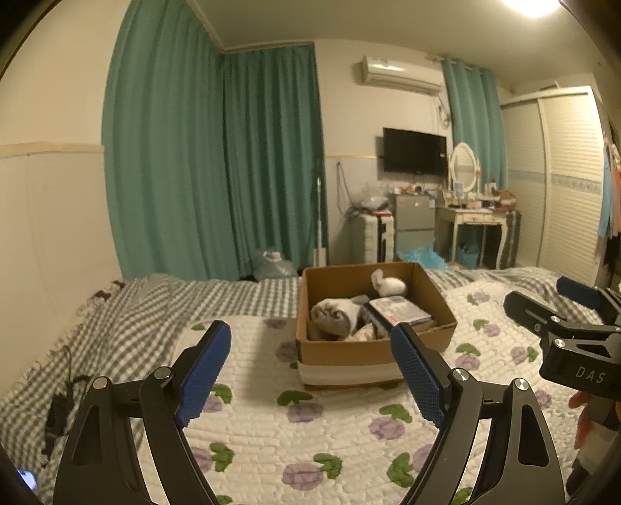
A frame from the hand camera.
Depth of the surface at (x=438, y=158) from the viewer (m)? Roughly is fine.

2.02m

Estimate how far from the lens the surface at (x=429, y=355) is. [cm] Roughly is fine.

8cm

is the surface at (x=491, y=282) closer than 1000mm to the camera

Yes

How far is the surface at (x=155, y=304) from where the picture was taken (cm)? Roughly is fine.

48cm

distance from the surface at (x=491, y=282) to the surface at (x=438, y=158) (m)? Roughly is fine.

2.06m

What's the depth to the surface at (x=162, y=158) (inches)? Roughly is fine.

39in

